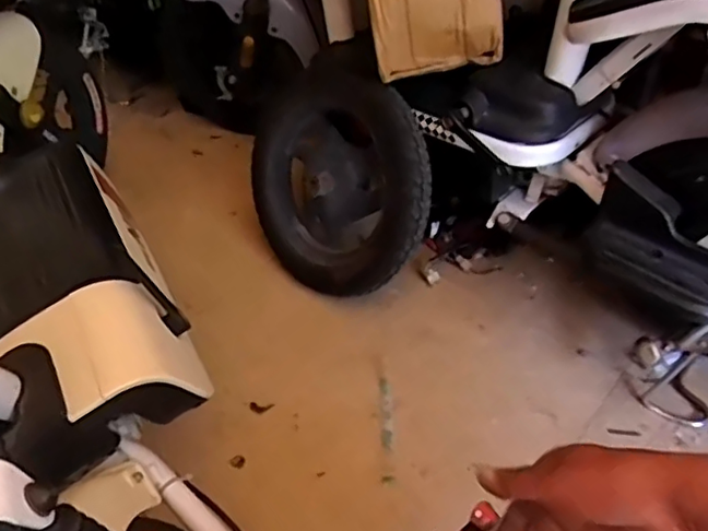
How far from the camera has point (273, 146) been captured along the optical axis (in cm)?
109.7

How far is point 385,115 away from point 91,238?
41.8cm

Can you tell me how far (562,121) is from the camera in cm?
86.4

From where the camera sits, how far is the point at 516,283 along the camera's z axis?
3.641 feet

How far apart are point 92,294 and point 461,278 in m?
0.663

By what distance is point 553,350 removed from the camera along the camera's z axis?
99.9cm

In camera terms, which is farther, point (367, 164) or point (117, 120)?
point (117, 120)

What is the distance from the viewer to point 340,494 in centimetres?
81.9

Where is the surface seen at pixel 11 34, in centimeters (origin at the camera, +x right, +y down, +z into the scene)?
(-56.7, -38.2, 104.6)

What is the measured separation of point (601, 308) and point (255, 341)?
586 mm

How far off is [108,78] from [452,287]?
1.081 metres

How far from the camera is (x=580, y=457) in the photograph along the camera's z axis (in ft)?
1.454

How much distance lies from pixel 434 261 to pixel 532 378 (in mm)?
261

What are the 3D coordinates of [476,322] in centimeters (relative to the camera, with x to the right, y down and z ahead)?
(20.2, 9.4, 104.0)

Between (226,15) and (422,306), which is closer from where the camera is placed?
(422,306)

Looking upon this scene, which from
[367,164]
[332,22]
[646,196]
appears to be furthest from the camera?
[332,22]

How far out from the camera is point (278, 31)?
47.83 inches

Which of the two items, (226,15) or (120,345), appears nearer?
(120,345)

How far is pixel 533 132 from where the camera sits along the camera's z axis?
864 mm

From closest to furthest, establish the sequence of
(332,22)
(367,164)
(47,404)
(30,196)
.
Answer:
(47,404) → (30,196) → (367,164) → (332,22)

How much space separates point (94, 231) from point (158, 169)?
72.2cm

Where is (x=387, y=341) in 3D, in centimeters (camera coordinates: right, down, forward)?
(5.3, 12.2, 101.4)

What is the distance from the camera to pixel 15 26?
3.458ft
